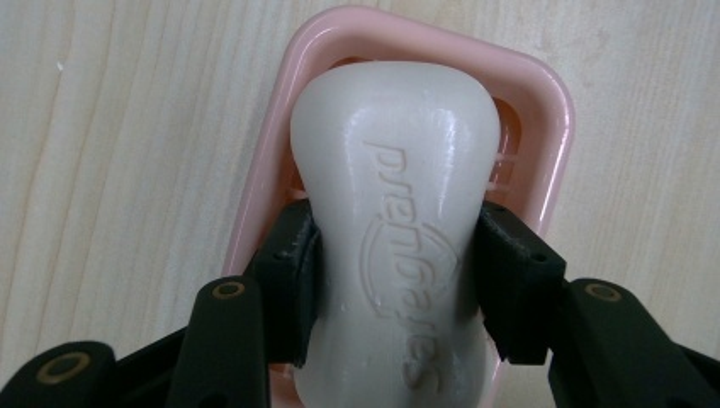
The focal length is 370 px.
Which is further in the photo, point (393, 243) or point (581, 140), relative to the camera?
point (581, 140)

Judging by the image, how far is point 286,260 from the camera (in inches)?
2.70

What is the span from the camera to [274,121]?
0.106 metres

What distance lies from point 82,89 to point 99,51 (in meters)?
0.015

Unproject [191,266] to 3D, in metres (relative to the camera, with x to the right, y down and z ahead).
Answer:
(-0.063, 0.023, 0.136)

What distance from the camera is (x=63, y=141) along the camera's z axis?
5.24 inches

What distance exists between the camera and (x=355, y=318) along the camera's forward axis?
0.240 feet

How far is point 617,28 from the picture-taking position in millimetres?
133

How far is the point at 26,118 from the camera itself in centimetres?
13.2

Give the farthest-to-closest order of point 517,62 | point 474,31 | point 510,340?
1. point 474,31
2. point 517,62
3. point 510,340

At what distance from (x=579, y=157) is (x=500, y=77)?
5.4cm

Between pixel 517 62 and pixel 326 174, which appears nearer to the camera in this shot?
pixel 326 174

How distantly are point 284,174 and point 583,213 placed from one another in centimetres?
11.0

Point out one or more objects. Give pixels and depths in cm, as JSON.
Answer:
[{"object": "pink soap dish", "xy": [556, 119], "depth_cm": 10.5}]

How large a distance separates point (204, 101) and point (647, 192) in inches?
6.59

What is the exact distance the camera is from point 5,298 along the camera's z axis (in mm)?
136

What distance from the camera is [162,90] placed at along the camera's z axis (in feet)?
0.435

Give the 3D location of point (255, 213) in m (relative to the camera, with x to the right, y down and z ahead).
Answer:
(-0.031, 0.003, 0.109)
